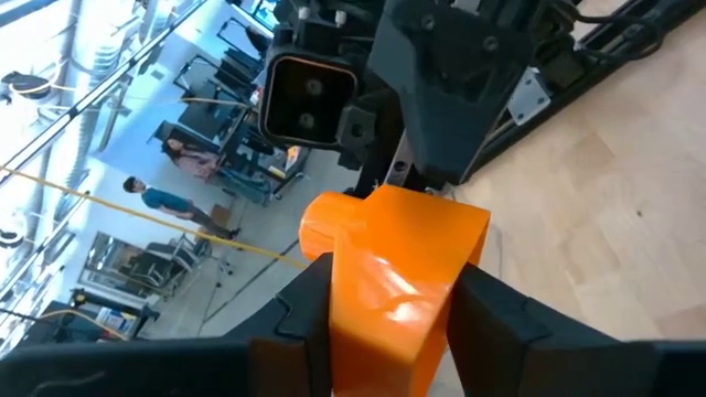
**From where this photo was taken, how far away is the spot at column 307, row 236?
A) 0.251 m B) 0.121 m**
B

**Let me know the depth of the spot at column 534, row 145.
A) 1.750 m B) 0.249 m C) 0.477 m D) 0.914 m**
C

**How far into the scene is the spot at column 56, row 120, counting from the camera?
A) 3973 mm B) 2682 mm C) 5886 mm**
A

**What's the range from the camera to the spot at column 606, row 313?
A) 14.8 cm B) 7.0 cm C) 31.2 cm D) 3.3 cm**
C

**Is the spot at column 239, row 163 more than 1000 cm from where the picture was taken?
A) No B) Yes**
A

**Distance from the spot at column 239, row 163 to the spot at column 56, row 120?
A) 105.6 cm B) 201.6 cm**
B

